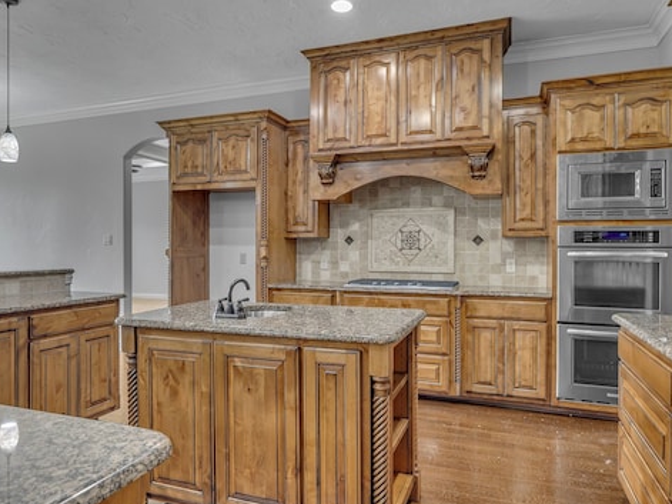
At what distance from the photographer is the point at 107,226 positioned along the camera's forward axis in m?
5.55

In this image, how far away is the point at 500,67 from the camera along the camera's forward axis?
11.4 feet

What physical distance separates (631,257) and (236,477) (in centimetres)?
287

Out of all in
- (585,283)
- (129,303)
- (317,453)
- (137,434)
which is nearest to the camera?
(137,434)

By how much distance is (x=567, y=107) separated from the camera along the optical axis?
340 centimetres

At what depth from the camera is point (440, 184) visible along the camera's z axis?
14.0 ft

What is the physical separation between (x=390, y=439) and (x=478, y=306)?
79.5 inches

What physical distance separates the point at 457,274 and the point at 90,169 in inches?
171

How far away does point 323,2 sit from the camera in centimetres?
322

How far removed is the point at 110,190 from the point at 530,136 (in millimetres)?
4489

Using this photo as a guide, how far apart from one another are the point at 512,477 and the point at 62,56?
15.4 feet

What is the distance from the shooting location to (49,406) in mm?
2981

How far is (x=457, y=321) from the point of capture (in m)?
3.69

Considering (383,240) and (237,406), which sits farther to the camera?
(383,240)

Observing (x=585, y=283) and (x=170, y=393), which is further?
(x=585, y=283)

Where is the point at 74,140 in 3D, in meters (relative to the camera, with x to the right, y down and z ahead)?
(-3.10, -1.32, 5.74)

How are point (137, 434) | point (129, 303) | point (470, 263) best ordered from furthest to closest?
point (129, 303) → point (470, 263) → point (137, 434)

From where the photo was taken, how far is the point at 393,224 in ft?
14.6

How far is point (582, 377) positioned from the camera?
11.2 ft

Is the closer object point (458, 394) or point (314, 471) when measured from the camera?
point (314, 471)

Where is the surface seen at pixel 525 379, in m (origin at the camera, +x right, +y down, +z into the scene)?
(1.41, 0.94, 3.57)

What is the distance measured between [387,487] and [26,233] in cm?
593

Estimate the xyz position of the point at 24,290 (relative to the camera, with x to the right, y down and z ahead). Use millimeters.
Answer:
(-2156, 267, 3362)
